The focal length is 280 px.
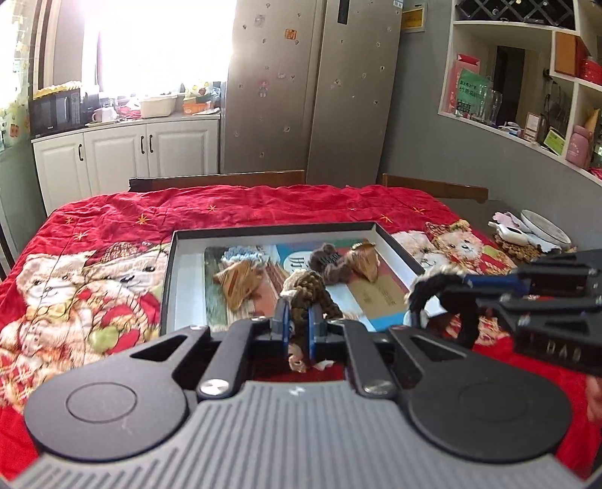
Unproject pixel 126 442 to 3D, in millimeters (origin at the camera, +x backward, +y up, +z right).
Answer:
(-37, -41, -34)

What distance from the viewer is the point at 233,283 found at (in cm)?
30.6

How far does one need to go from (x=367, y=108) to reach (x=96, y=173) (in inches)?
68.01

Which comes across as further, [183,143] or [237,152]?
[183,143]

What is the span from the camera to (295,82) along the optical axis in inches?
48.91

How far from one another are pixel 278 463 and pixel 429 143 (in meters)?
1.531

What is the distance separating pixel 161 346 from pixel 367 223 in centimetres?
41.5

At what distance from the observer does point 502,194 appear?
3.031 feet

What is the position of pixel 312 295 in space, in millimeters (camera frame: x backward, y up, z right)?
(-148, -30, 8)

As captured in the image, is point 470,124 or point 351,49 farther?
point 351,49

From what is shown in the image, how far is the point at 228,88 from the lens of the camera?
3.839 ft

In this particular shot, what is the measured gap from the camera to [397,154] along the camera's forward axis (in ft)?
5.056

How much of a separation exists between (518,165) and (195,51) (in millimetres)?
2106

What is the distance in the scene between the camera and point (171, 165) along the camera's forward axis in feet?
5.267

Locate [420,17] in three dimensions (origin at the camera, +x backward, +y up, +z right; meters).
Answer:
(-1.102, 1.265, 0.698)

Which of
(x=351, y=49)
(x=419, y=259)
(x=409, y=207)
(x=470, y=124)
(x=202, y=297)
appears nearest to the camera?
(x=202, y=297)

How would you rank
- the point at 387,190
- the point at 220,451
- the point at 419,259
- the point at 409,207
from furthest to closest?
the point at 387,190, the point at 409,207, the point at 419,259, the point at 220,451

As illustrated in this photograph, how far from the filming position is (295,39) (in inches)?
43.97

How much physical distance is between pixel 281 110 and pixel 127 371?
1418 mm

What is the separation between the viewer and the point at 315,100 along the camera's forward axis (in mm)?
1317

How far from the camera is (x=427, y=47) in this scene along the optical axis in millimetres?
1135

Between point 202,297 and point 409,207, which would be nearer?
point 202,297

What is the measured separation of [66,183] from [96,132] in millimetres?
427
